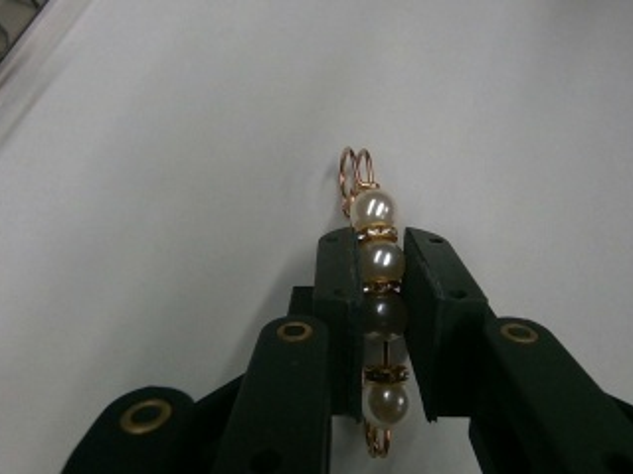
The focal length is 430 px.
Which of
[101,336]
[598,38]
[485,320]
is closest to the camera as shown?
[485,320]

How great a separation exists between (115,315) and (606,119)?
15.1 cm

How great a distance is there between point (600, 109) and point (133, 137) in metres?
0.141

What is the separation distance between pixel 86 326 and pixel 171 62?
0.082m

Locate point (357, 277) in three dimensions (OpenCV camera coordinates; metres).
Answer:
(0.007, 0.007, 0.077)

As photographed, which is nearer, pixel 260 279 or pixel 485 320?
pixel 485 320

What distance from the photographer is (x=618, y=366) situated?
104mm

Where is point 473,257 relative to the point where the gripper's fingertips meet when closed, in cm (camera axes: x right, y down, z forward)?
(2.6, -0.2, 0.1)

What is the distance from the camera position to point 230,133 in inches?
5.03

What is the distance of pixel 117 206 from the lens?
0.400 ft

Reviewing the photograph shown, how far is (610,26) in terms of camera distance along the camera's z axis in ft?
0.444

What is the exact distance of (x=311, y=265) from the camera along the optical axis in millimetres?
115

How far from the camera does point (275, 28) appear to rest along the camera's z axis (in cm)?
13.9

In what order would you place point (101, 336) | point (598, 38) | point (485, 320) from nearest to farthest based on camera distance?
point (485, 320) < point (101, 336) < point (598, 38)

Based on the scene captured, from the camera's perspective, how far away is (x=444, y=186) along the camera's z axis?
0.395ft

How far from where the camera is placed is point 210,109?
5.13 inches

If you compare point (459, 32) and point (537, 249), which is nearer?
point (537, 249)

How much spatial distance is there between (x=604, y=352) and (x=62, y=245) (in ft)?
0.476

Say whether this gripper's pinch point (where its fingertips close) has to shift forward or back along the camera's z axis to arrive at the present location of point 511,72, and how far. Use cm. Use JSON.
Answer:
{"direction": "forward", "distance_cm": 1.8}

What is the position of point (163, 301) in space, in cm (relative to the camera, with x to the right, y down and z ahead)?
(-3.9, 1.7, 11.3)

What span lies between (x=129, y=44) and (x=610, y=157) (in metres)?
0.151

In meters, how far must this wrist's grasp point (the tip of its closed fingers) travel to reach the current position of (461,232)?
0.025

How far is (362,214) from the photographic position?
9.3 centimetres

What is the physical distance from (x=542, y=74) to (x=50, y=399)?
6.50 inches

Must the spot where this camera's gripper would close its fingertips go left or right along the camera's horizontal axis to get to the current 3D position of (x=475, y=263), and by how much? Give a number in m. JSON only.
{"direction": "right", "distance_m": 0.026}

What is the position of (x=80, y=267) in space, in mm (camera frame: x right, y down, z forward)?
(-62, 8, 117)
